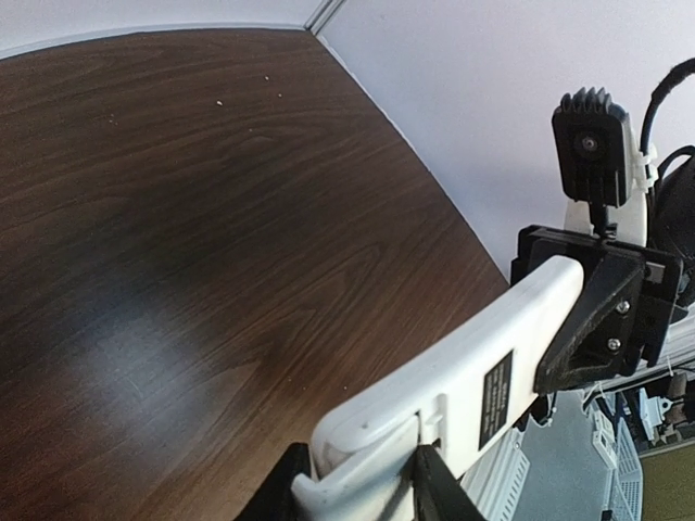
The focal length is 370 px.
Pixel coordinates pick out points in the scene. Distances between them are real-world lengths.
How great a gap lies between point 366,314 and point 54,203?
33.0cm

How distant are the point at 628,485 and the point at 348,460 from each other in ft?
4.112

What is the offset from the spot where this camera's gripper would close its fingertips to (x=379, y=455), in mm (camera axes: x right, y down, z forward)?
(4, -12, -18)

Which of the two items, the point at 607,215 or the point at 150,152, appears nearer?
the point at 607,215

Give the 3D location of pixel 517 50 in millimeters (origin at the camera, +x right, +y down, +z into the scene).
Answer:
(279, -384, 514)

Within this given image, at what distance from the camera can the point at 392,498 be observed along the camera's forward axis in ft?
0.274

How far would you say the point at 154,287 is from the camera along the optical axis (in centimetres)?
26.6

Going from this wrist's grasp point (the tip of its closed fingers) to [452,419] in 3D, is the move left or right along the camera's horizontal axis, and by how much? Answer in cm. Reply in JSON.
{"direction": "right", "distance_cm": 2.5}

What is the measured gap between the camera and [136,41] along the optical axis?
13.60 inches

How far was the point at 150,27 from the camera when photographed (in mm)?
372

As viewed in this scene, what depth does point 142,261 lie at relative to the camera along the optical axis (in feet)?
0.878

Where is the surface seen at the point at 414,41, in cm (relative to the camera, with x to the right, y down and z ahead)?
(10.9, -43.6, 59.5)

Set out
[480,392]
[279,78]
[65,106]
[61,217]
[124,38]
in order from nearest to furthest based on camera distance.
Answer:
[480,392], [61,217], [65,106], [124,38], [279,78]

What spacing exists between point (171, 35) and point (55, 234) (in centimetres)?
33.8

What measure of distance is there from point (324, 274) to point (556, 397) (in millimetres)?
529

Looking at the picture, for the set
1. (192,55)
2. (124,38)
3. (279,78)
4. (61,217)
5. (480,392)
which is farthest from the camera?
(279,78)

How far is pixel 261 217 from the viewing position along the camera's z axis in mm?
364

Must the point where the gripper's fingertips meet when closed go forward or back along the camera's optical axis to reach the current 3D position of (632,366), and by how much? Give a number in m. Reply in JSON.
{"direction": "forward", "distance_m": 0.064}

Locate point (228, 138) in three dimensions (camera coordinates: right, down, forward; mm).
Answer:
(-145, -151, 378)

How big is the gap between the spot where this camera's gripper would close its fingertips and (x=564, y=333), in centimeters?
9.3

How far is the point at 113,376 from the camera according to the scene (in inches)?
8.59

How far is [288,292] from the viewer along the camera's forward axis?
1.141ft

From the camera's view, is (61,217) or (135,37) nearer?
(61,217)

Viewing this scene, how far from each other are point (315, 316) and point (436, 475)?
0.949 ft

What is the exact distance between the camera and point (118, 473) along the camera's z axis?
190mm

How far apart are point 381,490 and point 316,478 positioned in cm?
1.6

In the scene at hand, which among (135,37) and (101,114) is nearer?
(101,114)
